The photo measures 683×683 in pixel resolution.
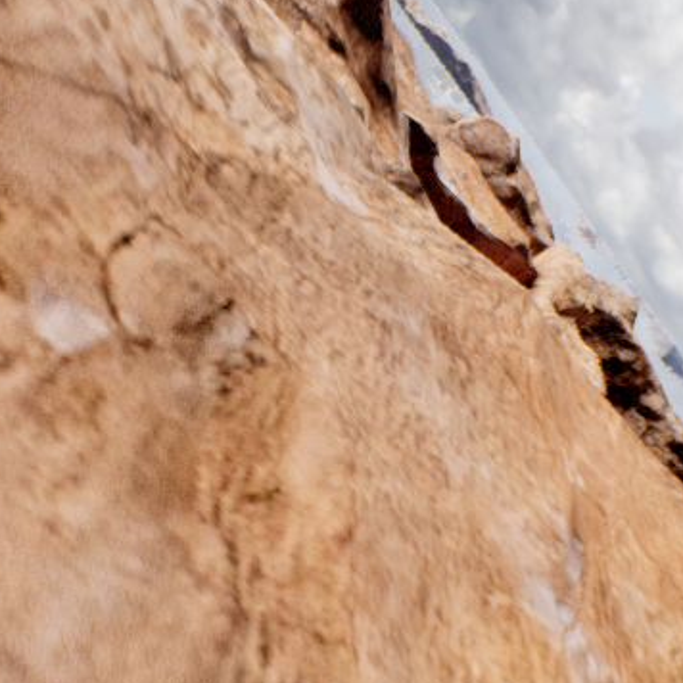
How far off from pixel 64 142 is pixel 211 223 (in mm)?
1817

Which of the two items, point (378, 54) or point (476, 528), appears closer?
point (476, 528)

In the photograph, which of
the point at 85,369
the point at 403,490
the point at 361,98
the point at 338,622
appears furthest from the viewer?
the point at 361,98

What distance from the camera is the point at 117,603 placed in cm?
348

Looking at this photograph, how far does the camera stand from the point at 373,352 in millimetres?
7725

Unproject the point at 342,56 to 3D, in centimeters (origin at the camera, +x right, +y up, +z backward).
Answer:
(-15, 831, -1966)

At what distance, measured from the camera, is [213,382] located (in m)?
5.46

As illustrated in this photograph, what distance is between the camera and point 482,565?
714 centimetres

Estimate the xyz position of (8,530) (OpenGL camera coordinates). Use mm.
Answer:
(-1774, -1004, -2954)

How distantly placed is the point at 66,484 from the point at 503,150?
58.4 metres

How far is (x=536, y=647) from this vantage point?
682 cm

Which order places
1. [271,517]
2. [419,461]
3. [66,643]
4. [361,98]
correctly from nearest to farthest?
[66,643], [271,517], [419,461], [361,98]

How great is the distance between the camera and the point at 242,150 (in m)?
7.62

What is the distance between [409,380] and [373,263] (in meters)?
1.77

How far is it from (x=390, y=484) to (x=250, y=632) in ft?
9.16

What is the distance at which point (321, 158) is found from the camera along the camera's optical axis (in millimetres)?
10089

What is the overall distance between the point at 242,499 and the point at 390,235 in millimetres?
6087

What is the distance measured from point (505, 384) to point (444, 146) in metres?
34.4

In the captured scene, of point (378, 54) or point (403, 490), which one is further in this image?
point (378, 54)

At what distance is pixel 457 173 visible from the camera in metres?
38.9

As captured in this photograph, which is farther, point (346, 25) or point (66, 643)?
point (346, 25)

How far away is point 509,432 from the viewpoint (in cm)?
887

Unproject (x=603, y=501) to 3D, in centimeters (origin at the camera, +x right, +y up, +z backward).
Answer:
(390, -249, -981)
